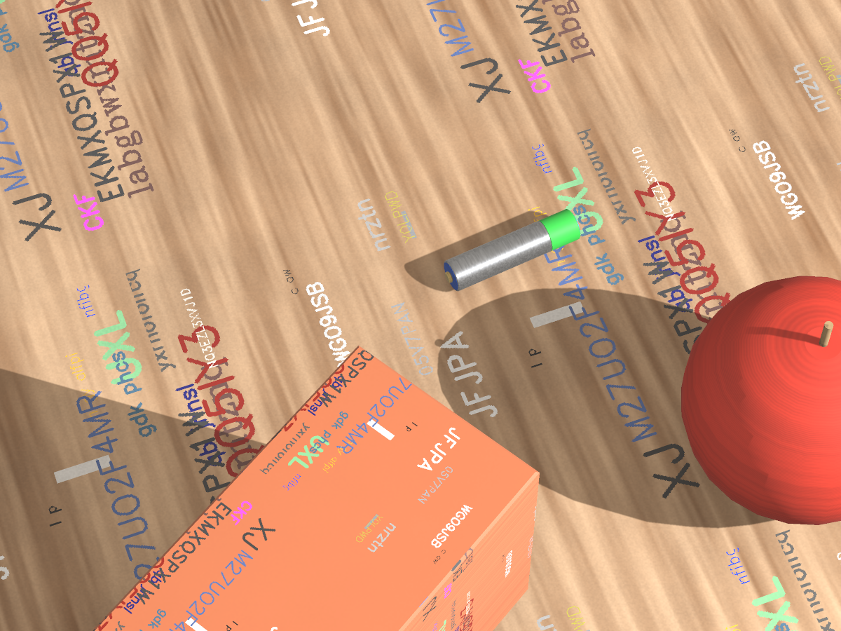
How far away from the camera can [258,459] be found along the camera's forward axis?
635 millimetres

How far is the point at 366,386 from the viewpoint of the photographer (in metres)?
0.646

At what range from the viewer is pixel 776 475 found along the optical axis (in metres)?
0.668

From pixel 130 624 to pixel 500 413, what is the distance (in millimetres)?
163

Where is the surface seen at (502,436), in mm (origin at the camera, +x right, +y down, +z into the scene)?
(25, 37, 727)

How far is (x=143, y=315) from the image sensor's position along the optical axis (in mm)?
748

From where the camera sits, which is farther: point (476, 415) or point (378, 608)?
point (476, 415)

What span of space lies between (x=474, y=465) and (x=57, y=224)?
19.8 cm

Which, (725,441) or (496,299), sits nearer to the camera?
(725,441)

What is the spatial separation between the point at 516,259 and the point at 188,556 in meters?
0.178

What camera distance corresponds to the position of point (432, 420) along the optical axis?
64.1 cm

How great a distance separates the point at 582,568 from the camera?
2.312 feet

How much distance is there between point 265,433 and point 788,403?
0.164m

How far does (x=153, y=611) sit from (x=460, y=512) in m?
0.084

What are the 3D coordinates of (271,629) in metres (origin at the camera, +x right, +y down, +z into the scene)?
(-0.038, 0.081, 0.610)

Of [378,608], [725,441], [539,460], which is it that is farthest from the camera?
[539,460]

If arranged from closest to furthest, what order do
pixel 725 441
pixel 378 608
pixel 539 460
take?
pixel 378 608 → pixel 725 441 → pixel 539 460

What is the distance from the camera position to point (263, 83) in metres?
0.794

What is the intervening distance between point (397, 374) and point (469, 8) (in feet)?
0.664

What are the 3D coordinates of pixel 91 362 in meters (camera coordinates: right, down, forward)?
(-0.102, 0.014, 0.740)

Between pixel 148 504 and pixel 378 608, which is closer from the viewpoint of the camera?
pixel 378 608

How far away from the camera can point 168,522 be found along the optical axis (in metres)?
0.712

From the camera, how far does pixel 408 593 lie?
0.616 metres
